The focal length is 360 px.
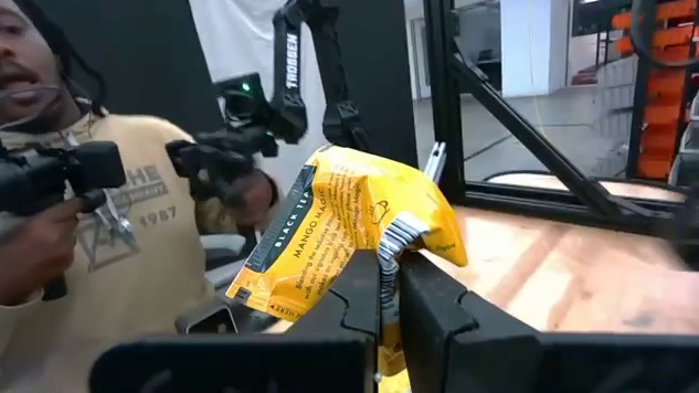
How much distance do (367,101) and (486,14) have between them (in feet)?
10.776

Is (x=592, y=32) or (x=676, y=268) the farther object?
(x=592, y=32)

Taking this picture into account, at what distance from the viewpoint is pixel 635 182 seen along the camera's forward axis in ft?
1.844

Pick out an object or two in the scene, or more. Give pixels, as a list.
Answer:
- beige shirt [129, 220]

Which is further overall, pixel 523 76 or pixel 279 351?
pixel 523 76

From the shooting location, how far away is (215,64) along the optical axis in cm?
185.7

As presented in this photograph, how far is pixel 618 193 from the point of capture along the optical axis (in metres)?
0.531

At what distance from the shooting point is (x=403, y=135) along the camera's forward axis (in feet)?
9.435

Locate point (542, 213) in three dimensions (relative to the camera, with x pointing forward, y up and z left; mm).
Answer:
(501, -24, -274)

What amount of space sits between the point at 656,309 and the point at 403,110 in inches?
104.22

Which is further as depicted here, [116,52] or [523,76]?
[523,76]

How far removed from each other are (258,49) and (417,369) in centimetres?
217.5

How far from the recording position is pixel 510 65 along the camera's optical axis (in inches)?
187.80

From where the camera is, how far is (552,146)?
1.531ft

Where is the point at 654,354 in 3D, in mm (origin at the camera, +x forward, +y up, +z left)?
(35, -16, -30)

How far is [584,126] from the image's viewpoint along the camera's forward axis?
3425 millimetres

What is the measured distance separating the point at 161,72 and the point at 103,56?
0.236 meters

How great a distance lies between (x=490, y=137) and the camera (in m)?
3.950
